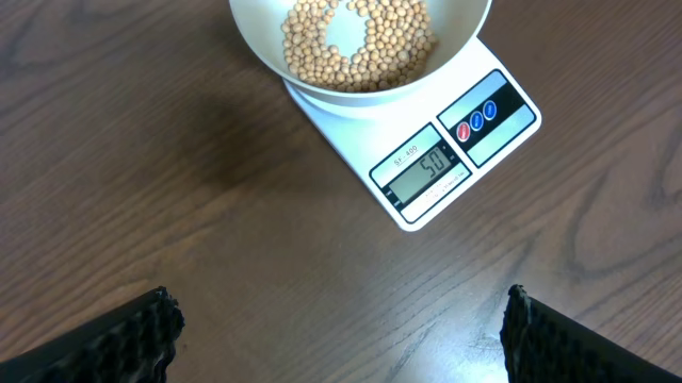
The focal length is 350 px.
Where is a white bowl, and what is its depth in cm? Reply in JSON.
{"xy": [463, 22], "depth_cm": 23.4}
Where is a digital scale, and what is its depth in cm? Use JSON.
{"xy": [420, 144], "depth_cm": 28.6}
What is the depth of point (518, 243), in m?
0.295
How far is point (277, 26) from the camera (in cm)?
27.1
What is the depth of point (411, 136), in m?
0.286
